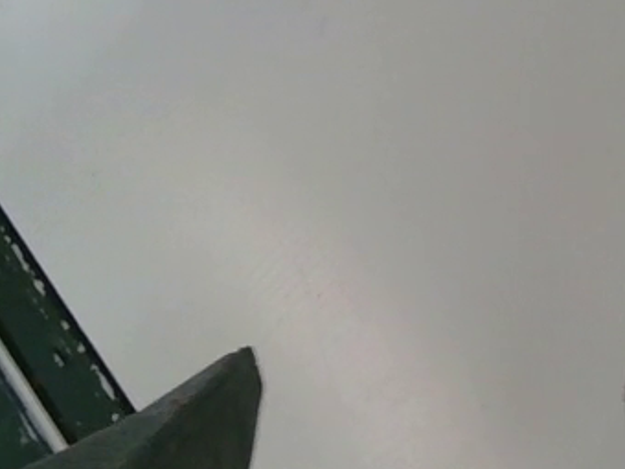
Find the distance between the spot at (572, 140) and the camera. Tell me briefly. Depth: 35.6 centimetres.
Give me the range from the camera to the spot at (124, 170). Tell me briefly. About 48.4 centimetres from the camera.
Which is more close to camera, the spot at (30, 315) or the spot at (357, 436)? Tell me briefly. Going with the spot at (357, 436).
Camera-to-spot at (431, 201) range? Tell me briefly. Looks like 39.0 centimetres.
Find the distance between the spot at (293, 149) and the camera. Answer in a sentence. The depth is 43.0 centimetres.
